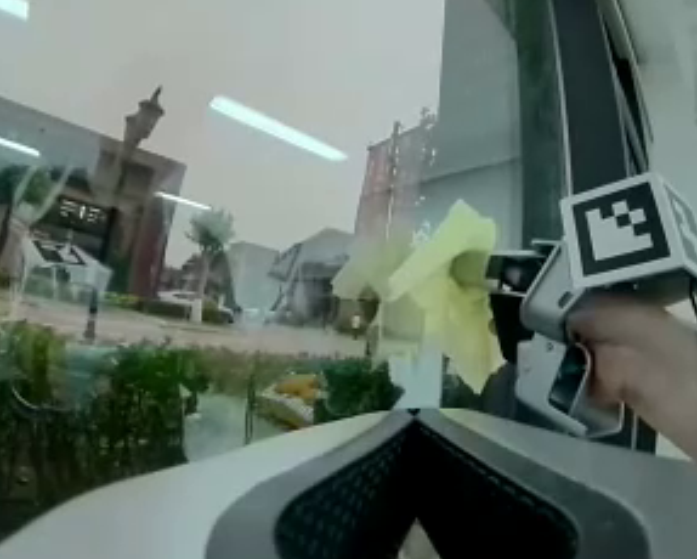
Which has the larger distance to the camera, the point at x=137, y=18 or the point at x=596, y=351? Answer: The point at x=137, y=18
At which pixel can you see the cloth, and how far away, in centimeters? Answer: x=450, y=285, 29.4 cm
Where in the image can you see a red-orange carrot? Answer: Not visible
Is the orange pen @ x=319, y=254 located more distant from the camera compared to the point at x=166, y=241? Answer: Not visible
